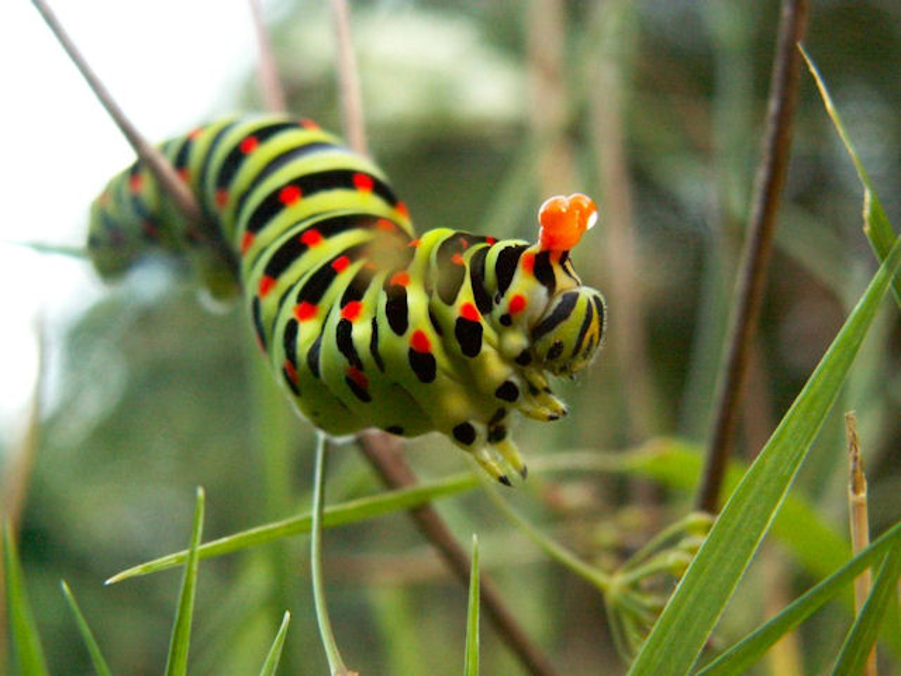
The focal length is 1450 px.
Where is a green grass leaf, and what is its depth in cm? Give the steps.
Pixel: (304, 521)
Edges: (107, 580), (476, 479)
Span in the image = sqrt((476 - 107)**2 + (580 - 479)**2) = 383 px
Physical span ~ 2.6 cm
Depth = focal length * physical span / span in the image = 1450 * 2.6 / 383 = 9.8 cm
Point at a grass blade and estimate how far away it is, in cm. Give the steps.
Pixel: (872, 200)
Edges: (801, 45), (900, 302)
Span in the image = sqrt((900 - 801)**2 + (302 - 45)**2) = 275 px
Physical span ~ 1.5 cm
Depth = focal length * physical span / span in the image = 1450 * 1.5 / 275 = 7.9 cm
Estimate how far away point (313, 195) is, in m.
0.106
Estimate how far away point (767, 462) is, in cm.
7.8
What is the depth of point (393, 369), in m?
0.086
